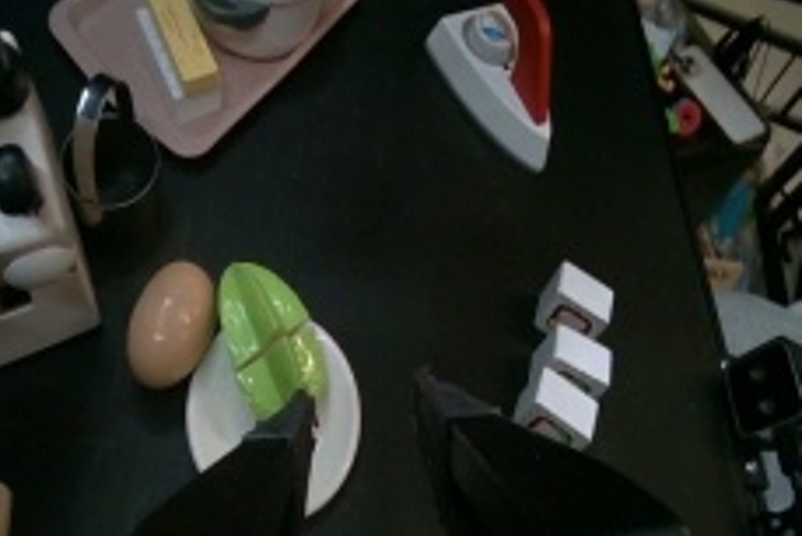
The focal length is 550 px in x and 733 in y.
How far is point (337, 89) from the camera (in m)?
0.44
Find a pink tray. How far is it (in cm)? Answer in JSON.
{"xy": [96, 26], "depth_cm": 42.4}
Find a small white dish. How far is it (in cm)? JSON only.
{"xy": [218, 418], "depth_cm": 31.2}
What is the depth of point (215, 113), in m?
0.41
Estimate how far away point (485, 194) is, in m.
0.43
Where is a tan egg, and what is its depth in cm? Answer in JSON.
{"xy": [173, 320], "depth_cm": 29.8}
